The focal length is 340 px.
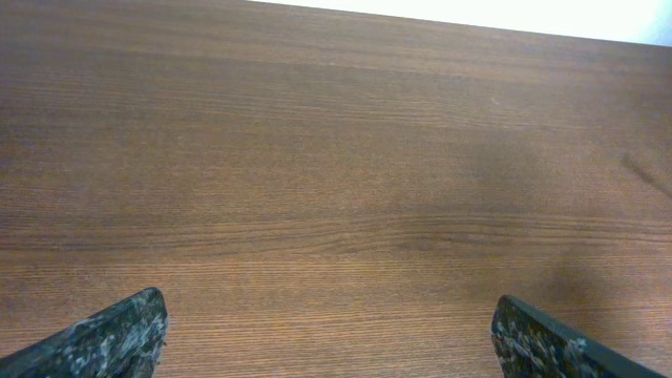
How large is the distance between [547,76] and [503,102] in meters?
0.13

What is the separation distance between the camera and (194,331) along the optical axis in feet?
0.87

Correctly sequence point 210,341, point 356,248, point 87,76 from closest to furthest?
point 210,341 < point 356,248 < point 87,76

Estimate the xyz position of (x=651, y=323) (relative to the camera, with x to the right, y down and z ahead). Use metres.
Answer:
(0.312, 0.132, 0.335)

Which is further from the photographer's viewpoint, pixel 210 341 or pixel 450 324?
pixel 450 324

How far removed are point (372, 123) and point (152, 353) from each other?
372 millimetres

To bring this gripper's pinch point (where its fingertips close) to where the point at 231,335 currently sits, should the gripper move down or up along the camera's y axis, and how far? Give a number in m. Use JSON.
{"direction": "down", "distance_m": 0.081}

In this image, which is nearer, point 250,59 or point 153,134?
point 153,134

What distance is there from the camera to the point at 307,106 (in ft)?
1.39

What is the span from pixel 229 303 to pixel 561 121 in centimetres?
51.0

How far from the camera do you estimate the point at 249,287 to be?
290mm

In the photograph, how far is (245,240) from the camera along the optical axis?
31.2 cm

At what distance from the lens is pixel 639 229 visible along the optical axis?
402 mm

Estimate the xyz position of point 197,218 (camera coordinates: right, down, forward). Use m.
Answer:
(-0.129, 0.027, 0.316)

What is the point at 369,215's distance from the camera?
35.0 cm

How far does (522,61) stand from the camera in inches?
22.37

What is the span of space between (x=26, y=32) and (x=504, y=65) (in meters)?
0.67

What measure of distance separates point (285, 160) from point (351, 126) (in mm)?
98

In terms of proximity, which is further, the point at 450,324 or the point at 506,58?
the point at 506,58

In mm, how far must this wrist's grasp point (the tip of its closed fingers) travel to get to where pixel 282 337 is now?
201

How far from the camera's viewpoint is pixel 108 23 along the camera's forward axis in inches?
17.70

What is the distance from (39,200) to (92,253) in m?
0.08

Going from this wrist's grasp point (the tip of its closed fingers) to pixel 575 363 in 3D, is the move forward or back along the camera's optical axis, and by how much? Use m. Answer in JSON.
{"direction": "back", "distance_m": 0.029}

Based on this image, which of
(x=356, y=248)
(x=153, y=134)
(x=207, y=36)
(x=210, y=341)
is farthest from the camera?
(x=207, y=36)

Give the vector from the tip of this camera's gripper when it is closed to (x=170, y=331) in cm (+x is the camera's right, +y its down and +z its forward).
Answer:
(-12.7, 7.5, 16.6)

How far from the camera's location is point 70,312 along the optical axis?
25.7 centimetres

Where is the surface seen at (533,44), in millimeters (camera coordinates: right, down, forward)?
(354, -261, 606)
